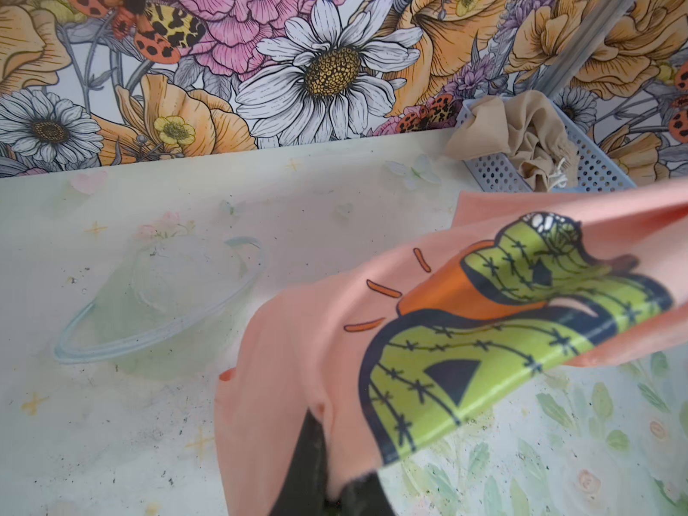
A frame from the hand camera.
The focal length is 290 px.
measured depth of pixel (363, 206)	53 cm
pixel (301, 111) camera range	54 cm
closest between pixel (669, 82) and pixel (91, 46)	Pixel (91, 46)
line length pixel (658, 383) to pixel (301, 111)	72 cm
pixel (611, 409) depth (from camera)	44 cm
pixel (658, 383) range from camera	47 cm
